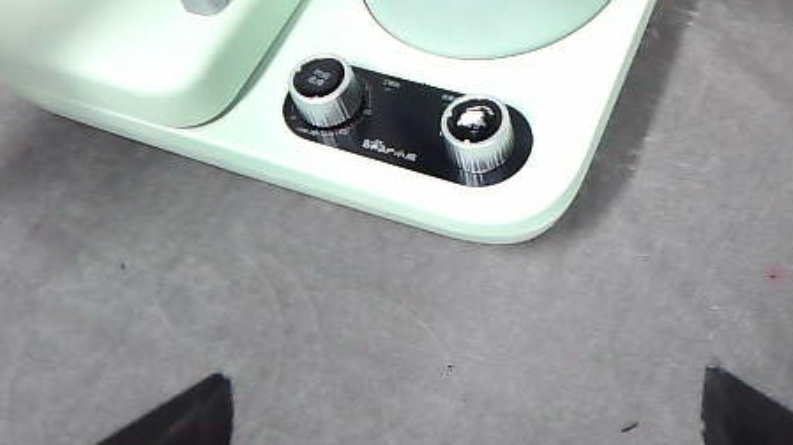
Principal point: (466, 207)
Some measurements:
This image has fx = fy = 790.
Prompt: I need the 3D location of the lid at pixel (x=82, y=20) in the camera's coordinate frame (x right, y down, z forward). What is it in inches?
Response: (-8.0, -3.9, 16.7)

